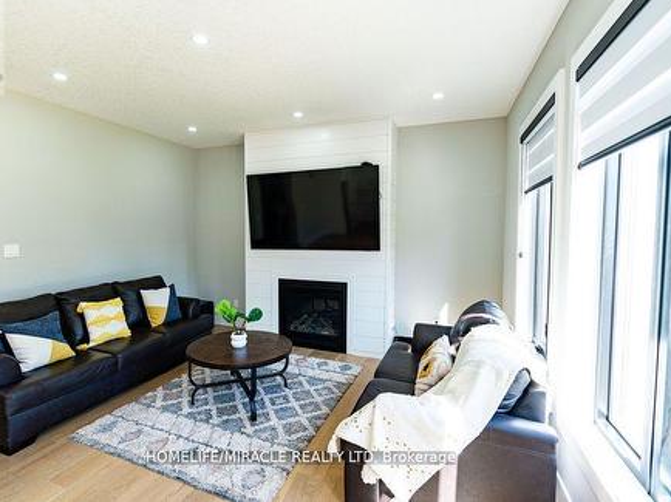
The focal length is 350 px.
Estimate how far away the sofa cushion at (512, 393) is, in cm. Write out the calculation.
Endpoints: (527, 369), (503, 413)
Actual size ≈ 24.7 cm
Size in the image = √((527 − 503)² + (413 − 369)²) = 50 px
Distance = focal length × actual size / size in the image = 350 × 24.7 / 50 = 172.9 cm
